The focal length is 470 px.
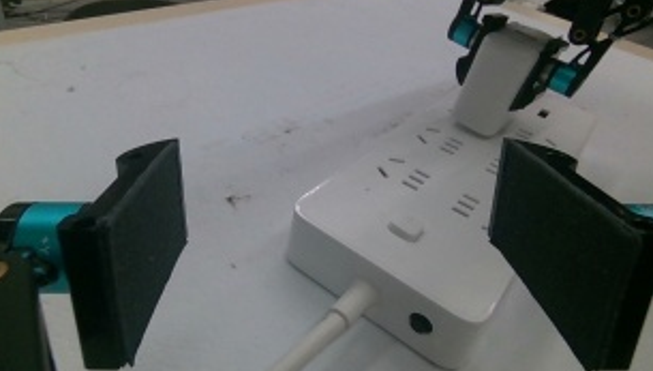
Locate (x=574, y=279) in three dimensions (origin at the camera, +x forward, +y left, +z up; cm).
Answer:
(8.4, -4.3, -1.6)

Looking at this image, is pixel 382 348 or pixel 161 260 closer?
pixel 161 260

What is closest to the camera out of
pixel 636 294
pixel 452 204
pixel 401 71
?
pixel 636 294

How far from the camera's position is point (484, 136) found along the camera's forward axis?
10.42 inches

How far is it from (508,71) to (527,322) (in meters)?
0.123

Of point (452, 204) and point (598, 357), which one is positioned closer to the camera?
point (598, 357)

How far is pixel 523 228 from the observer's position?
3.97 inches

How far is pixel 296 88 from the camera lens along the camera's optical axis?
0.343 metres

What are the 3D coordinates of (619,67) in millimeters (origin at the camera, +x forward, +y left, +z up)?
(474, -291, 118)

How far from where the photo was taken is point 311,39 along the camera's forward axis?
42.3 centimetres

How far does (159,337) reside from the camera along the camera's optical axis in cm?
17.2

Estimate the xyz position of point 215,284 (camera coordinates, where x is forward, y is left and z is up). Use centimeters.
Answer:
(19.6, 4.7, -4.1)

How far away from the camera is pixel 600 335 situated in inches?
3.06

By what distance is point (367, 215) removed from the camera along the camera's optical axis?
197mm

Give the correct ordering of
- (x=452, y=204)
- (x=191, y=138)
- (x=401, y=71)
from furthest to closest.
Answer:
(x=401, y=71) → (x=191, y=138) → (x=452, y=204)

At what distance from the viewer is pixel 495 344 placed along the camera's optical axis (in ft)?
0.635

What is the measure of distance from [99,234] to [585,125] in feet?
0.996

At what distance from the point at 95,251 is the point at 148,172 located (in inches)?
0.79

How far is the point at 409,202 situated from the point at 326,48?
244 mm

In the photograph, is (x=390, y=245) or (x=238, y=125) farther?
(x=238, y=125)

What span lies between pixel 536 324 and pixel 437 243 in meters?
0.058

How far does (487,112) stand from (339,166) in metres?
0.086

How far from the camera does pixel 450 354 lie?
0.175 meters
